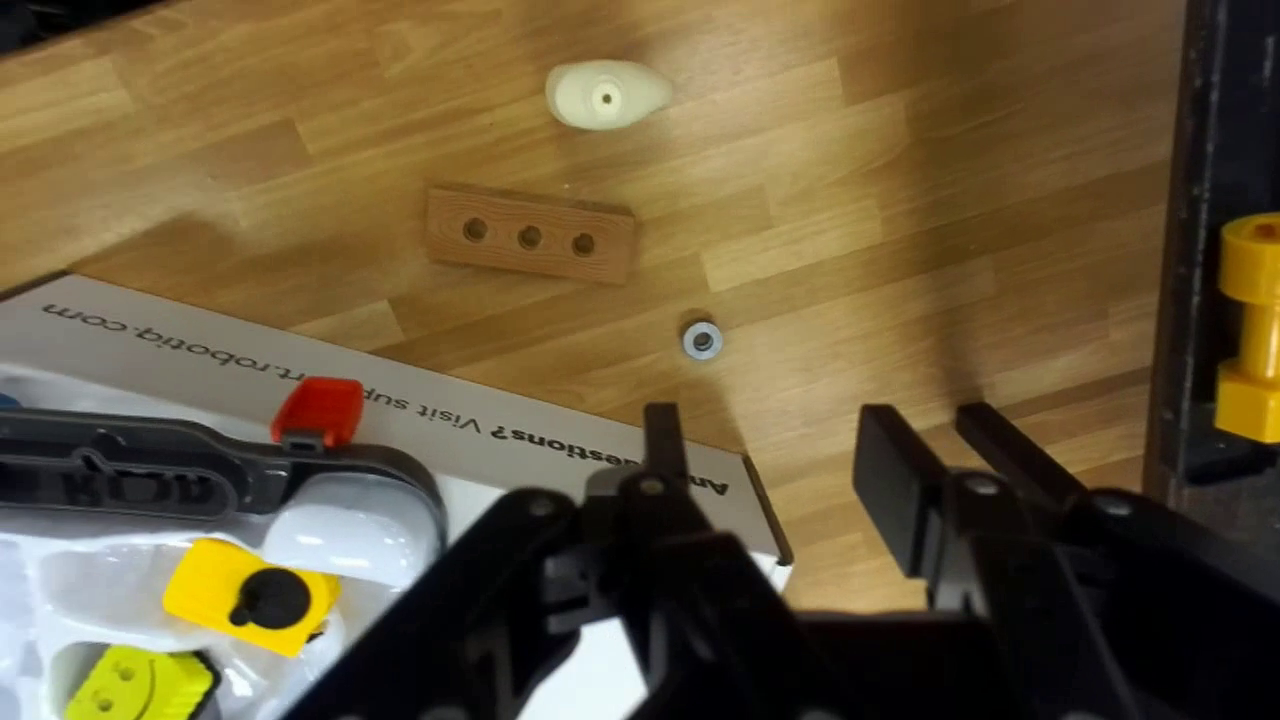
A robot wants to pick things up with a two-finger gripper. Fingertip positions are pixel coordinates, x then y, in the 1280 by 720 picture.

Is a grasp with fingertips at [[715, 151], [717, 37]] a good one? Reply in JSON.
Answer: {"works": false, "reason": "misses"}

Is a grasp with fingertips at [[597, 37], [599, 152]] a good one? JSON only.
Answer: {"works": true}

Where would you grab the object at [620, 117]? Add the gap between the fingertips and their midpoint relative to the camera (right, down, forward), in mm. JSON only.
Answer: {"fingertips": [[612, 37], [614, 152]], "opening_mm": 50, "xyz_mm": [-12, -124, 338]}

